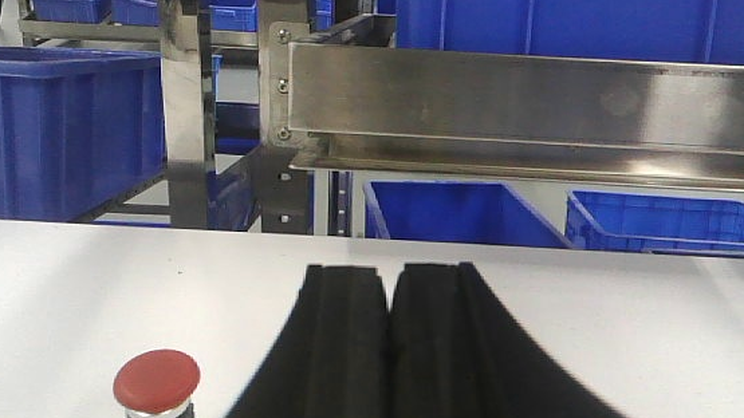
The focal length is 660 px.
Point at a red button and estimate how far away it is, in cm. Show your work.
Position in the image: (156, 382)
Opposite edges: (114, 381), (199, 381)
Span in the image = 199 - 114 = 85 px
Physical span ≈ 3.8 cm
Distance from the camera = focal length * physical span / span in the image = 660 * 3.8 / 85 = 29.5 cm
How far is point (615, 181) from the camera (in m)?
0.531
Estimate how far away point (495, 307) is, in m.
0.101
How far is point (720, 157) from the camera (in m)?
0.523
